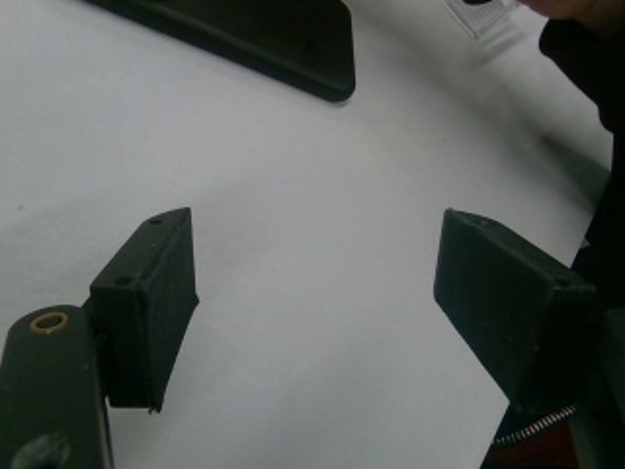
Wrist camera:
point (145, 405) range from camera - 7.1 centimeters
point (278, 85) distance to camera - 21.4 centimeters
estimated 3D distance, point (20, 106) to point (249, 182) - 8.9 centimeters
depth of point (20, 106) - 14.1 centimeters
farther target (point (114, 380), point (249, 182)) - Point (249, 182)
